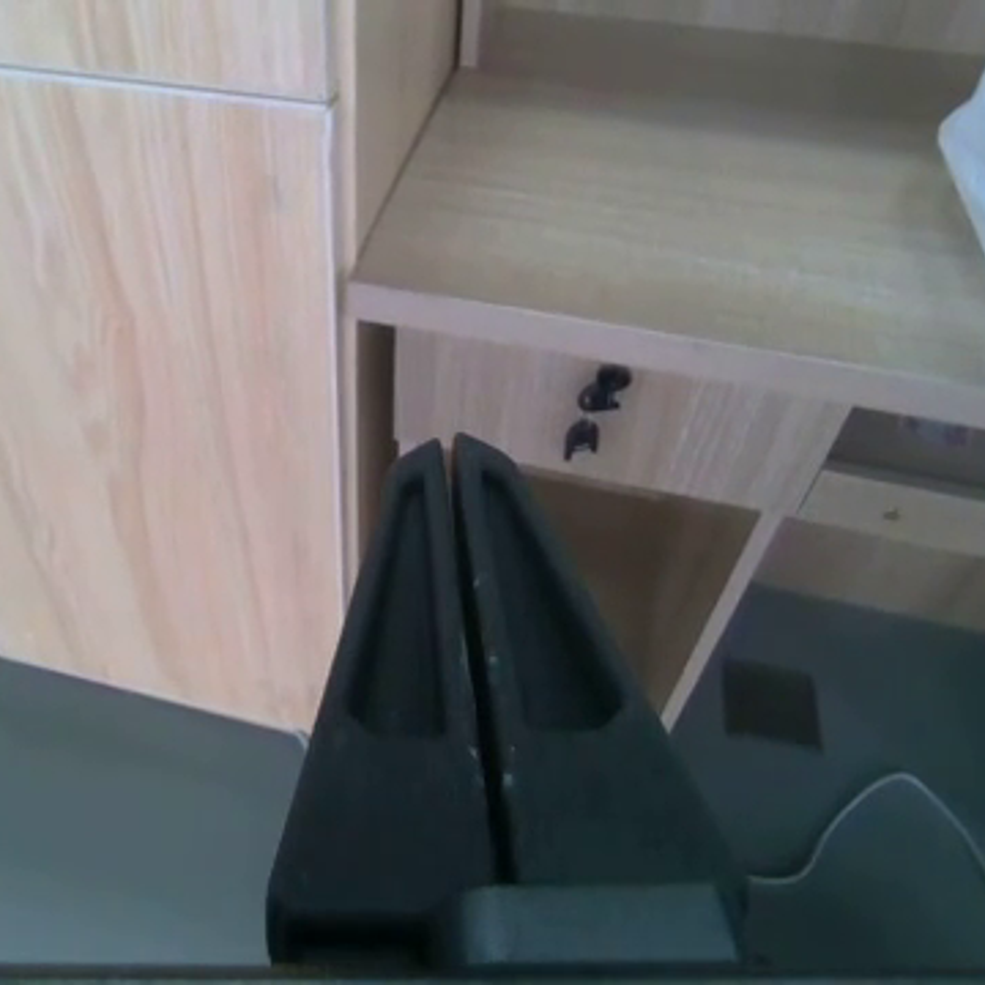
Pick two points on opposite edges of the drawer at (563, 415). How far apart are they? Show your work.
Real size ~ 26.4 cm
Endpoints: (398, 388), (821, 459)
Size in the image = sqrt((821 - 398)**2 + (459 - 388)**2) = 429 px
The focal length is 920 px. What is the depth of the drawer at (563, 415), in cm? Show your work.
Distance from the camera = focal length * real size / size in the image = 920 * 26.4 / 429 = 56.6 cm
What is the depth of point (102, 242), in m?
0.560
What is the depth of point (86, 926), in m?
0.910
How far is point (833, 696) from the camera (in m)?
1.078
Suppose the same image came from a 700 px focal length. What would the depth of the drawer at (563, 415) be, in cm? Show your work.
Distance from the camera = focal length * real size / size in the image = 700 * 26.4 / 429 = 43.1 cm
